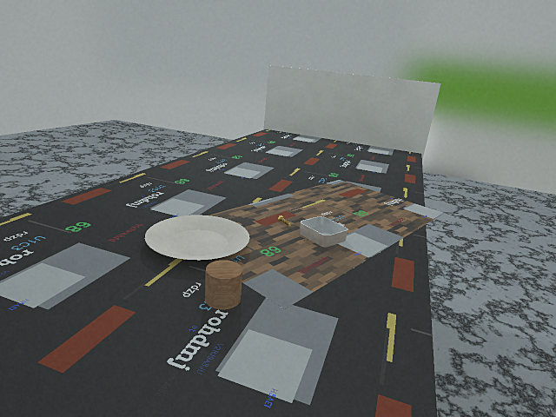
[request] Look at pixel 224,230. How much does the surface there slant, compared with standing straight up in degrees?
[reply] 69°
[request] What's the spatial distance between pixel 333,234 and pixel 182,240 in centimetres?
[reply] 31 cm
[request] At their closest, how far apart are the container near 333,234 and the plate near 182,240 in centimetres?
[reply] 12 cm
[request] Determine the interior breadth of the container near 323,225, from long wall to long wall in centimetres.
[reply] 7 cm
